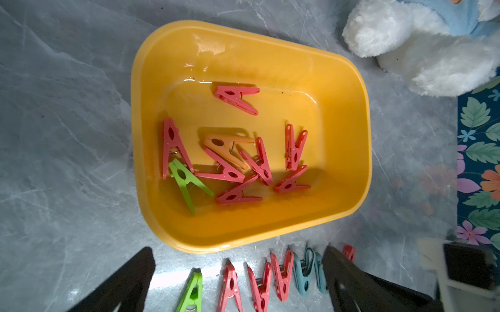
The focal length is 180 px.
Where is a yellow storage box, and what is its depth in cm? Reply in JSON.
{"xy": [140, 107], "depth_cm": 11.8}
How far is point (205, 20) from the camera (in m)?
0.20
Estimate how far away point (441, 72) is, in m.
0.21
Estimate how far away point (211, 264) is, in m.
0.20
